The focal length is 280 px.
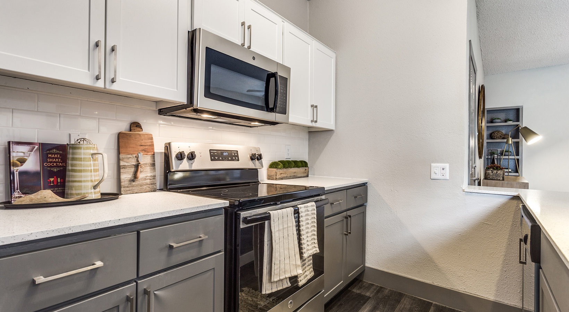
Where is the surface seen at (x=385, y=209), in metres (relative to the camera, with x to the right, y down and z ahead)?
(0.89, 0.47, 2.50)

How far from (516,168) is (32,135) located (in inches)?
255

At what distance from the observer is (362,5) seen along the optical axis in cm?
268

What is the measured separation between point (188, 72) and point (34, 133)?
29.1 inches

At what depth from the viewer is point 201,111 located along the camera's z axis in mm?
1654

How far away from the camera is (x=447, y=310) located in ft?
6.91

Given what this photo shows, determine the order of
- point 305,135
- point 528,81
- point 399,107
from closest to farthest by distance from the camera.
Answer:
point 399,107 < point 305,135 < point 528,81

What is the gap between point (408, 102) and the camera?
2.41 metres

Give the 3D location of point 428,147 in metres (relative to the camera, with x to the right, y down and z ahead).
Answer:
(1.18, -0.07, 2.31)

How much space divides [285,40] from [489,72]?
195 inches

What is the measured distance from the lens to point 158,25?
4.56 feet

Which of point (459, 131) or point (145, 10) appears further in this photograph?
point (459, 131)

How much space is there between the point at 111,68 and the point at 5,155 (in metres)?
0.57

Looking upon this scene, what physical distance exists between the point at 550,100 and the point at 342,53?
429 cm

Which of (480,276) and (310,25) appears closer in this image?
(480,276)

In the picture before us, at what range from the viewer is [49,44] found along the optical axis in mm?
1052

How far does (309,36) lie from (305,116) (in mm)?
704

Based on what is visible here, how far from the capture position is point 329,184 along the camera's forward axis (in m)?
2.12

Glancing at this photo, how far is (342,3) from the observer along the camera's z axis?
2.79 meters

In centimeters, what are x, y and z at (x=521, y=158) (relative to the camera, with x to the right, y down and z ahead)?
(416, 4, 495)

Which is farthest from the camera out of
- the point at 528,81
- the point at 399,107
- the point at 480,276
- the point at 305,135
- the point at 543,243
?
the point at 528,81

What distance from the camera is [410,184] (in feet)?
7.82

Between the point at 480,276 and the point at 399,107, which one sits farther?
the point at 399,107
